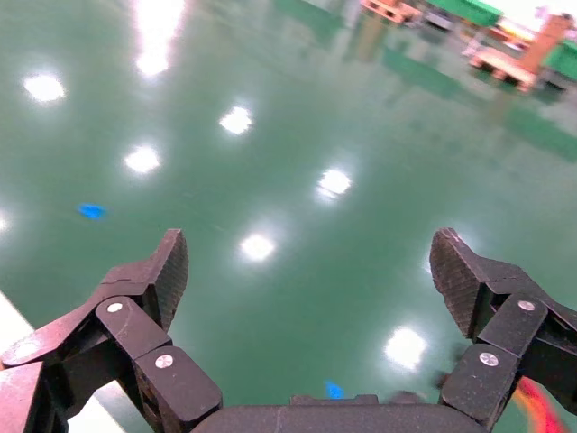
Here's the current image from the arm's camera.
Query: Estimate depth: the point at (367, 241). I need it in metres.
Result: 1.815 m.
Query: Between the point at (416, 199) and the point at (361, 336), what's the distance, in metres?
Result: 1.036 m.
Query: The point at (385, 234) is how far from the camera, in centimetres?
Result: 189.2 cm.
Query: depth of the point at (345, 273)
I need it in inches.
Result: 63.8 in.
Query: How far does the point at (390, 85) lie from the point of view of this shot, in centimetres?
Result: 324.7 cm.
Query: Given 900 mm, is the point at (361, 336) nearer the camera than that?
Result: No.
